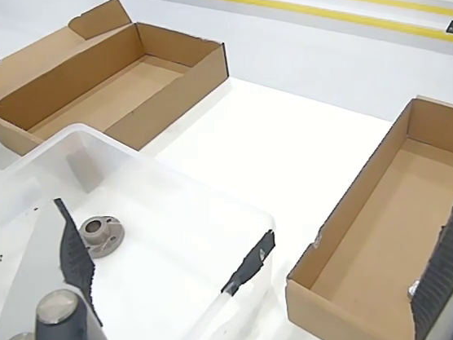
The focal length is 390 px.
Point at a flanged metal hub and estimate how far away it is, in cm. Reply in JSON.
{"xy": [102, 235], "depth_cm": 44.0}
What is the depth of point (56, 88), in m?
0.657
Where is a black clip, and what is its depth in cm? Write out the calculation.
Pixel: (248, 262)
Endpoints: (227, 293), (275, 236)
Apparent size = √((275 - 227)² + (293 - 236)²) = 75 px
Physical size ≈ 6.0 cm
Distance = focal length × physical size / apparent size = 390 × 6.0 / 75 = 31.2 cm
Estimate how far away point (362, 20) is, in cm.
201.4
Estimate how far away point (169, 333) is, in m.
0.370
